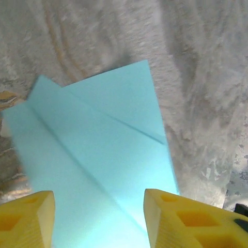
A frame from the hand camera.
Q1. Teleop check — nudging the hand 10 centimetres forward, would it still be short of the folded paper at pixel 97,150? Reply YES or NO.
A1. NO

